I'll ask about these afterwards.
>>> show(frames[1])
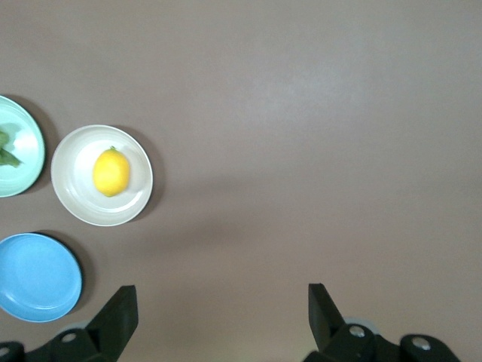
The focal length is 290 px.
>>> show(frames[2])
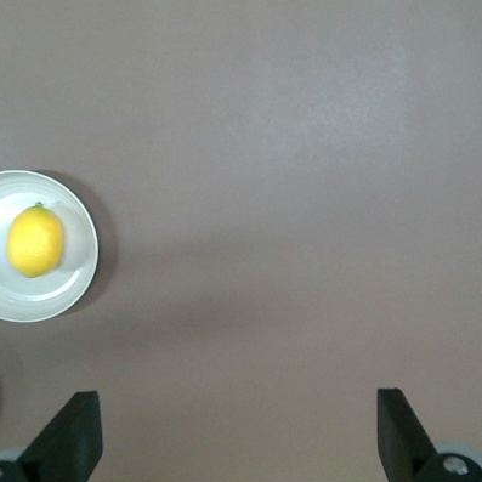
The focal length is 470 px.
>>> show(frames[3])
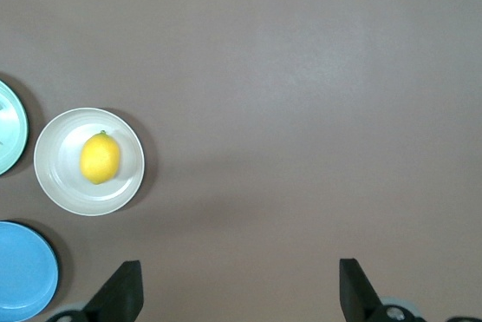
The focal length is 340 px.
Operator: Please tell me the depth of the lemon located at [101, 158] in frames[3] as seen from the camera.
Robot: 22.2 in
